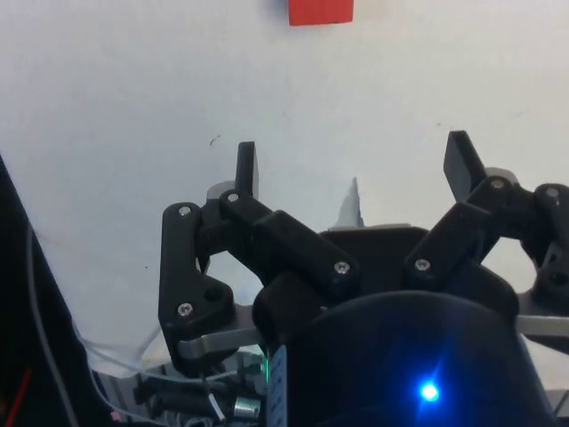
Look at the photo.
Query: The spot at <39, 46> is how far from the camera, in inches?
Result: 19.3 in
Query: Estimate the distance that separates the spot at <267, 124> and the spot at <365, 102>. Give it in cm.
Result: 9.9 cm
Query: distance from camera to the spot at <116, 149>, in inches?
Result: 22.2 in
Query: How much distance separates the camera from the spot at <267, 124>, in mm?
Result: 543 mm
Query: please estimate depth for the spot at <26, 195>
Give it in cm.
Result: 60.3 cm
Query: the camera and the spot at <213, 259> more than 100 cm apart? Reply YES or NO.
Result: NO
